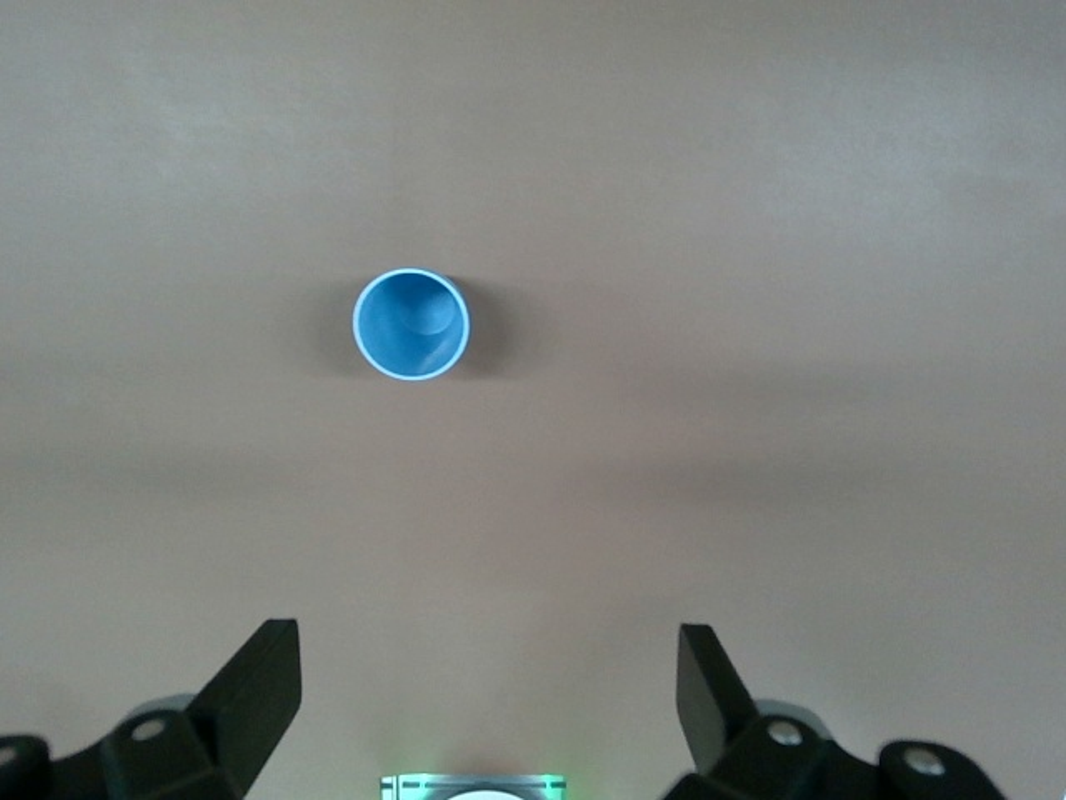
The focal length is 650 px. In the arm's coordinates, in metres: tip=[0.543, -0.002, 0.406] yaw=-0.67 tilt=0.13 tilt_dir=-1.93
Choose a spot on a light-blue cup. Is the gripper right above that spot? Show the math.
Light-blue cup: at (408, 317)
Going straight down, the gripper lands at: (500, 357)
Offset right in the picture ≈ -0.078 m
Offset up in the picture ≈ 0.037 m
Picture right, in the arm's axes = (cos(yaw), sin(yaw)) = (cos(-0.67), sin(-0.67)) = (0.784, -0.621)
Picture up, in the arm's axes = (-sin(yaw), cos(yaw)) = (0.621, 0.784)
Move = offset right × picture right + offset up × picture up = -0.078 × (0.784, -0.621) + 0.037 × (0.621, 0.784) = (-0.038, 0.077) m
Goal = tip + move = (0.543, -0.002) + (-0.038, 0.077) = (0.505, 0.075) m
Distance to move = √((-0.038)² + 0.077²) = 0.086 m
Lined up (within 0.02 m)? 0.086 ≥ 0.02, so no
